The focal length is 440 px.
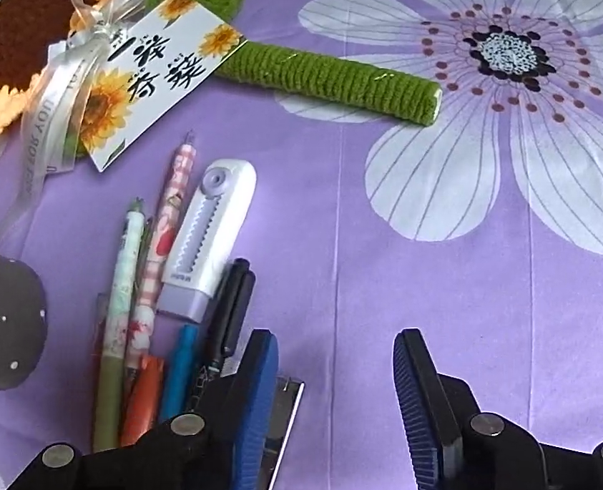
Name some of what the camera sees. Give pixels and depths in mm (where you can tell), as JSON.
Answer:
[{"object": "green stem", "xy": [338, 82], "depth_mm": 208}, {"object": "black marker", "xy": [231, 304], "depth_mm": 178}, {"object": "crocheted sunflower", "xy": [31, 39], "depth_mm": 263}, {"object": "metal-cased knife", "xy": [267, 476]}, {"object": "white correction tape", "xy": [209, 239], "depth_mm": 189}]

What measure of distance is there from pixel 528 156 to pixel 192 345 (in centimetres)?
17.3

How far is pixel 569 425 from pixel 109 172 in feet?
0.876

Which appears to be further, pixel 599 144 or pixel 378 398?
pixel 599 144

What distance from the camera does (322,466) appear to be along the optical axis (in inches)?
5.85

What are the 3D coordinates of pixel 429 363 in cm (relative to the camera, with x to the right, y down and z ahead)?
(3.0, 2.8, 9.9)

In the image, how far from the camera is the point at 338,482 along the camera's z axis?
0.144 meters

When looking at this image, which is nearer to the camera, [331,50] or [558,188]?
[558,188]

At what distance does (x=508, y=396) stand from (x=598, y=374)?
3.8 cm

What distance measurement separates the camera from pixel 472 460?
0.073m

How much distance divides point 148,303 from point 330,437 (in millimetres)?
98

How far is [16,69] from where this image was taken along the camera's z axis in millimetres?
269

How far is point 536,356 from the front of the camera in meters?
0.146

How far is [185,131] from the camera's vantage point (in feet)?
0.807

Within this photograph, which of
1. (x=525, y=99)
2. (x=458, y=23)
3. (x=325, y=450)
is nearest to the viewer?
(x=325, y=450)

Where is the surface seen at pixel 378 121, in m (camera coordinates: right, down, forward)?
(0.039, -0.062, 0.215)

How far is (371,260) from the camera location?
182mm

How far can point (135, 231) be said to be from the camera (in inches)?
8.16
